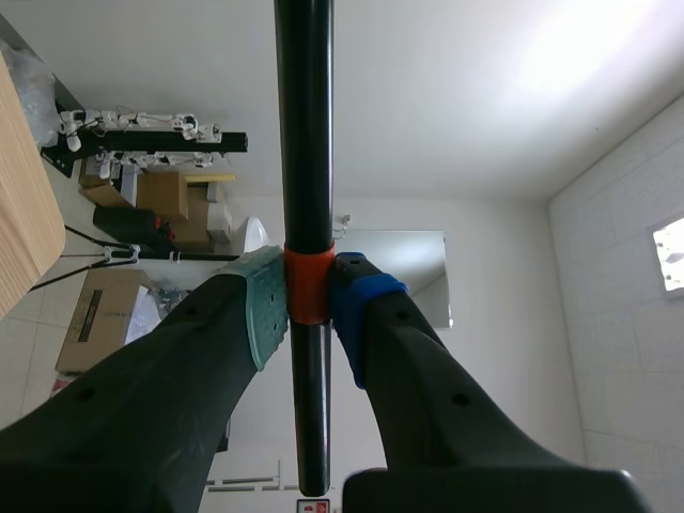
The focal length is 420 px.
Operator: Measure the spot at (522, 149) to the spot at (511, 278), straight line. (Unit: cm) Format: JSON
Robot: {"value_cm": 89.8}
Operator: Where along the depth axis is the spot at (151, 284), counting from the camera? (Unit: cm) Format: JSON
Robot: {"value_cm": 205.9}
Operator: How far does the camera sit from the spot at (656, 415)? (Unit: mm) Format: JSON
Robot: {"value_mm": 1951}
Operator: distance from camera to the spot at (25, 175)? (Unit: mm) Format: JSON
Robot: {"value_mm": 459}
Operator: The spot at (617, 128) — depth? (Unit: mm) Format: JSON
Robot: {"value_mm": 2072}
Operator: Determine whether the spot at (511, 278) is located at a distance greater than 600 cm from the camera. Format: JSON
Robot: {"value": false}
